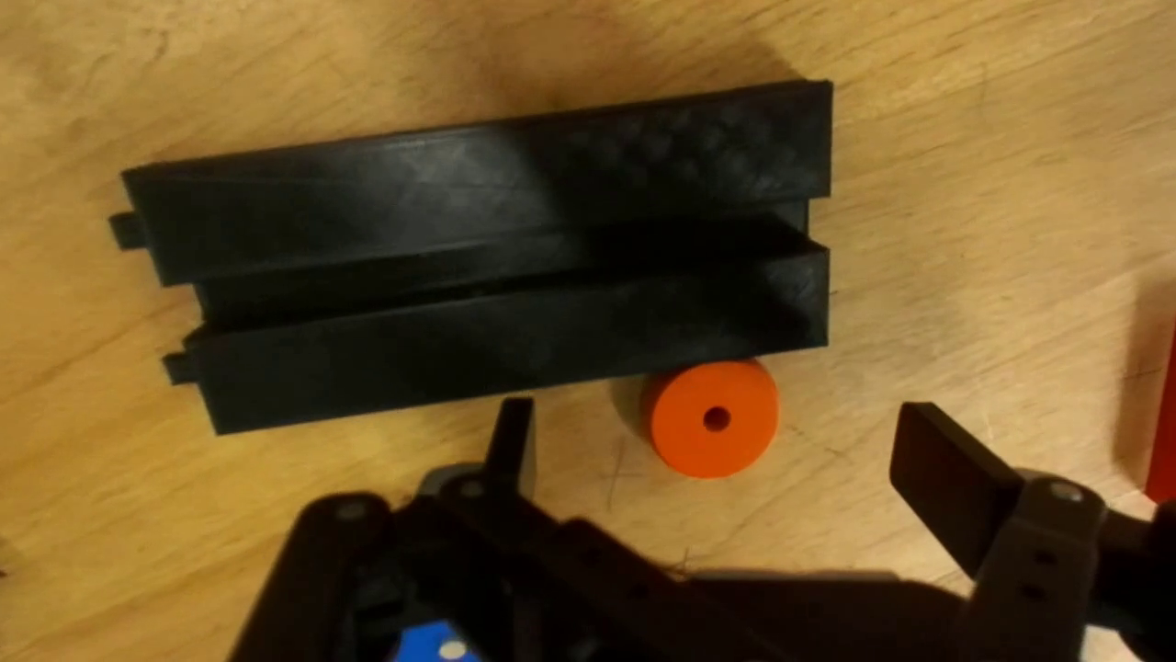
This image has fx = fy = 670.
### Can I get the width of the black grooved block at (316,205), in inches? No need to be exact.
Around 1 inch

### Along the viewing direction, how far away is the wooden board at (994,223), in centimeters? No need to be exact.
Around 18 centimeters

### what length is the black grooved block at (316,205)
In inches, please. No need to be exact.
Around 6 inches

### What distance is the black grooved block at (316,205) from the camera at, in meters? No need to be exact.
Around 0.14 meters

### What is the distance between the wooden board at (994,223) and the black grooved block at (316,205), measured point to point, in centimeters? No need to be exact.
Around 17 centimeters

